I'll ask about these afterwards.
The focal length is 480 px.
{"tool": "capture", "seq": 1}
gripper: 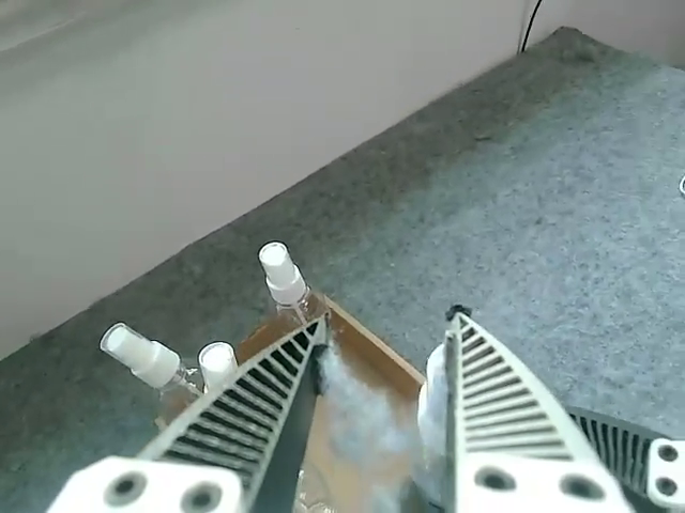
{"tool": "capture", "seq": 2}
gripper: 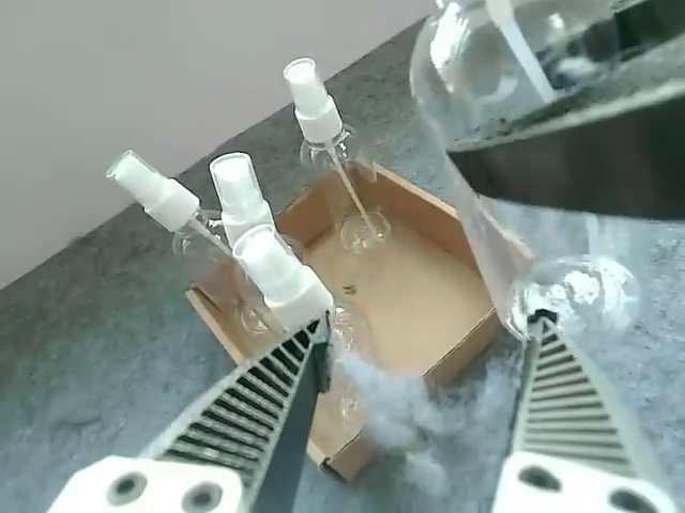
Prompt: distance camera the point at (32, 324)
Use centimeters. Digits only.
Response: 39.5

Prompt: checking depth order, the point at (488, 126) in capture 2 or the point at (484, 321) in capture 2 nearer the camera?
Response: point at (488, 126) in capture 2

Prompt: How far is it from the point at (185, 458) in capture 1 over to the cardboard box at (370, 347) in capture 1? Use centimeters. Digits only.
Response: 28.3

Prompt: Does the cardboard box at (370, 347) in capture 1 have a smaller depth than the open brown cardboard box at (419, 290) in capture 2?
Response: no

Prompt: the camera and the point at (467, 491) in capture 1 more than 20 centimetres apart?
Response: no

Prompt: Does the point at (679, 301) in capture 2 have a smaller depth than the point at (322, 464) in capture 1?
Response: yes

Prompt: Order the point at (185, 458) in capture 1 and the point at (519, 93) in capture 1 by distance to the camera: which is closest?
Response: point at (185, 458) in capture 1

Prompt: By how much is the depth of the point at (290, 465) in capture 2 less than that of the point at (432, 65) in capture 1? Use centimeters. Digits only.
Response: 46.7

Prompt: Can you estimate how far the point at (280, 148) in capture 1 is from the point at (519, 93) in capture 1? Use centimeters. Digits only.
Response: 29.7

